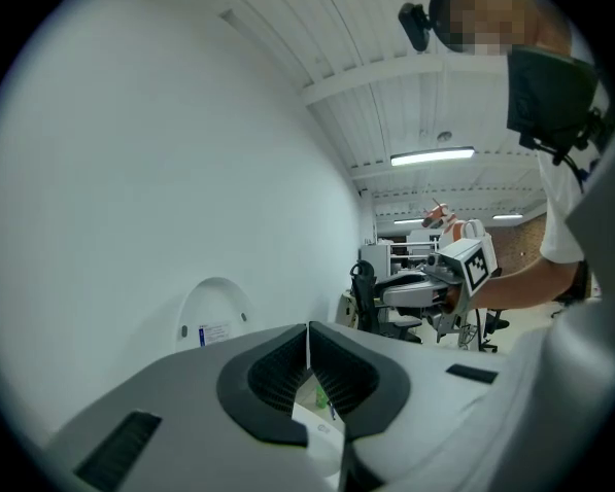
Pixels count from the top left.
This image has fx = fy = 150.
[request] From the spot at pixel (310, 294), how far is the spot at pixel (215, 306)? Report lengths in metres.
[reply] Around 0.868 metres
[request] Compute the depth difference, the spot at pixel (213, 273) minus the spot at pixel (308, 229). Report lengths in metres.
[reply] Around -0.705 metres
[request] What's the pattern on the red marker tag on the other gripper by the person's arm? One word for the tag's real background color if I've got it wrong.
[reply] White
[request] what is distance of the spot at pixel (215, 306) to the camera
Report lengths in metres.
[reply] Around 0.541 metres
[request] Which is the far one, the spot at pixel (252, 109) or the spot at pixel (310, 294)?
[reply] The spot at pixel (310, 294)
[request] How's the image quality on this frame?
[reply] Fisheye distortion, dark corners, slightly soft
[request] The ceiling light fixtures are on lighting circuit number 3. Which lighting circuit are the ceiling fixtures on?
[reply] The ceiling fixtures are on lighting circuit 3.
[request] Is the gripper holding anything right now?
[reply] No clear grasp visible
